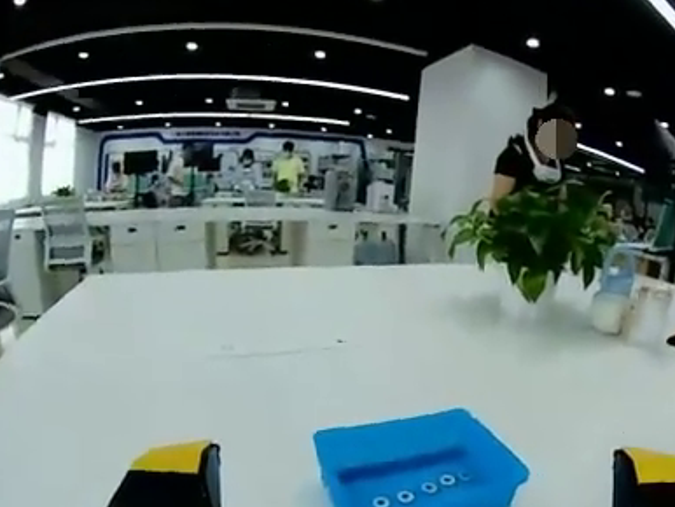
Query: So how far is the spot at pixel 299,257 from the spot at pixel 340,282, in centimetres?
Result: 199.7 centimetres
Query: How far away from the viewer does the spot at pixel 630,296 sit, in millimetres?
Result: 613 millimetres
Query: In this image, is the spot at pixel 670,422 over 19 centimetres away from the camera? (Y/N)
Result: Y
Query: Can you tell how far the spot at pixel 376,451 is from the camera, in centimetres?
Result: 33.1 centimetres
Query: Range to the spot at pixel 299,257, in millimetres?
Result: 3004 millimetres
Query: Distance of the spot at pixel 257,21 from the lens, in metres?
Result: 3.081 metres
